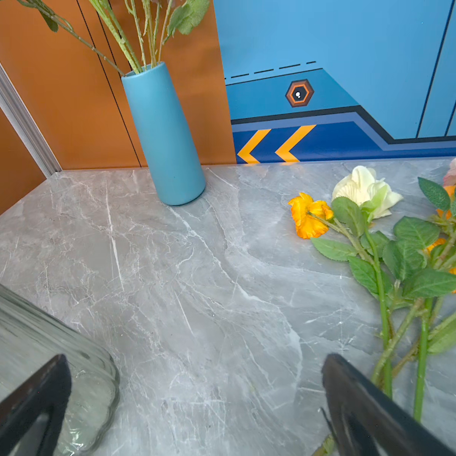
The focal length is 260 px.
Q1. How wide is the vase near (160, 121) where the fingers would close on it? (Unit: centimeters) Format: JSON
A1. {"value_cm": 8.4}

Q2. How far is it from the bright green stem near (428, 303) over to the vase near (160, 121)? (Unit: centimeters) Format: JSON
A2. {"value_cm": 38.5}

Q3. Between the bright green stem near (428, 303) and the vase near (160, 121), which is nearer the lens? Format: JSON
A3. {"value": "bright green stem"}

